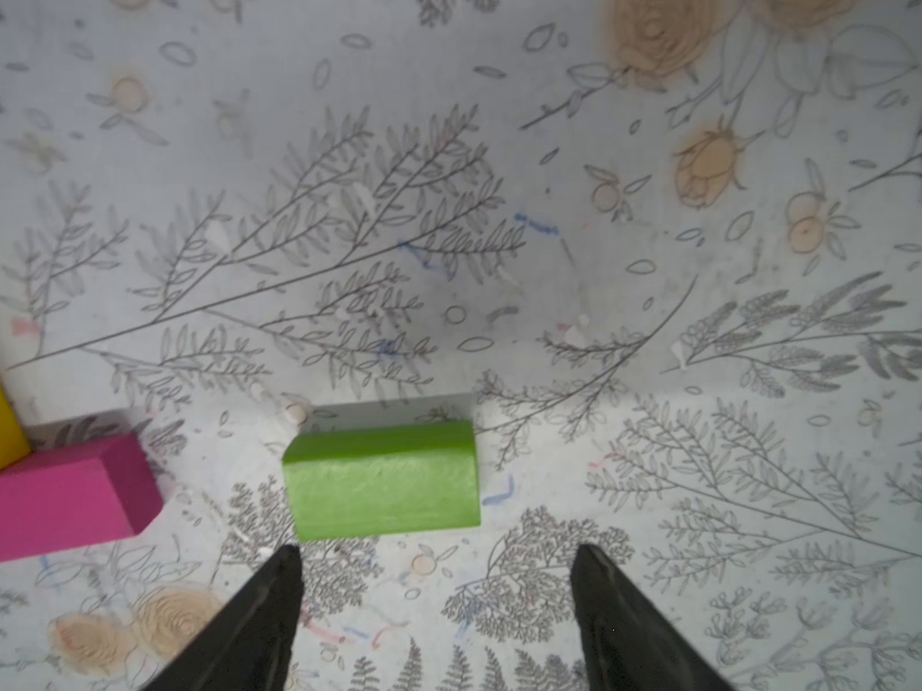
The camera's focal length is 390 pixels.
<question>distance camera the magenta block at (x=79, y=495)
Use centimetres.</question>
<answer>12.1 centimetres.</answer>
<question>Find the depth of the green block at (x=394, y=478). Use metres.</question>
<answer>0.121 metres.</answer>
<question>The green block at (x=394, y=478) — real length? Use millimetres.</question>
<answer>60 millimetres.</answer>
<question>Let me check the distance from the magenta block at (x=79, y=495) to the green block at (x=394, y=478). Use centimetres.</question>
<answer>9.9 centimetres.</answer>
